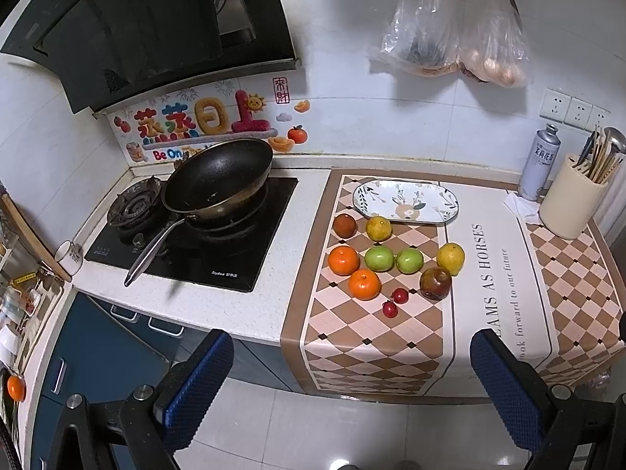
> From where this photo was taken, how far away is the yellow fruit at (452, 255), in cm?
roughly 58.6cm
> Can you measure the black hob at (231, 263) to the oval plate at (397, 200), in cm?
roughly 45.9cm
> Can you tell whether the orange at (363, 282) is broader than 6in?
no
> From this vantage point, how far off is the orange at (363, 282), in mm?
roughly 560mm
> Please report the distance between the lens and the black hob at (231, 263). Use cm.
roughly 64.5cm
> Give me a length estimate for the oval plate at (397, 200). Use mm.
roughly 283mm
